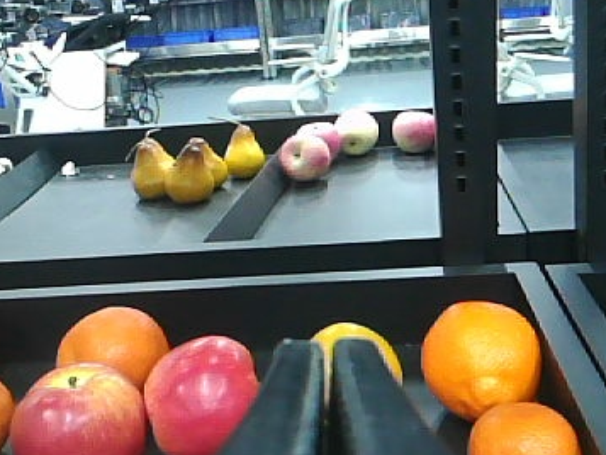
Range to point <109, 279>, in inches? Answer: 36.1 inches
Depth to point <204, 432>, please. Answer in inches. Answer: 23.5 inches
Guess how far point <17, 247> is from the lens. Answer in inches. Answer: 46.5 inches
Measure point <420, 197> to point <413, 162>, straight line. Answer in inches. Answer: 7.8 inches
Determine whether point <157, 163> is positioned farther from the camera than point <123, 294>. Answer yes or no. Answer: Yes
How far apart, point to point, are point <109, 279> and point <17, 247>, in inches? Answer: 12.7 inches
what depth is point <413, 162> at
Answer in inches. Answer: 55.9 inches
